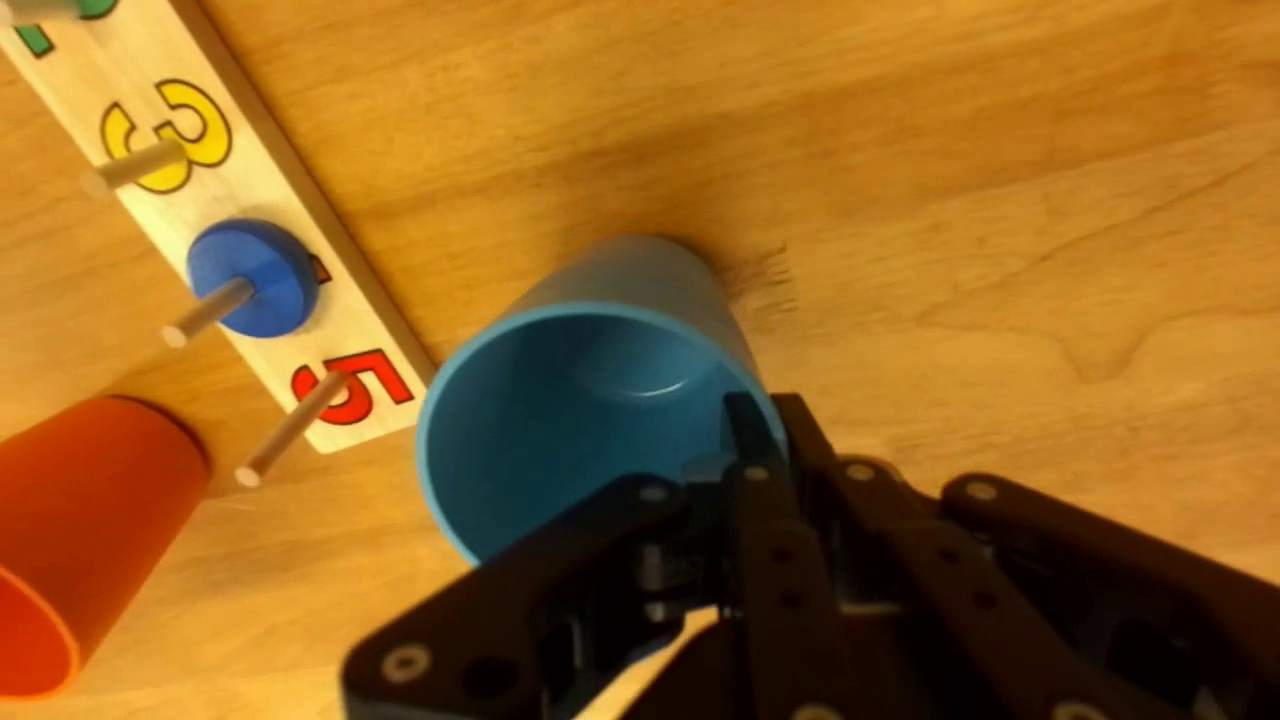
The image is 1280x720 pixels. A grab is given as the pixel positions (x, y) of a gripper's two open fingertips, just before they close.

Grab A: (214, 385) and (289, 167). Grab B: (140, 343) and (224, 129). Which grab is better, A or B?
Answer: A

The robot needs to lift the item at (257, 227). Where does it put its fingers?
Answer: [[179, 194], [313, 360]]

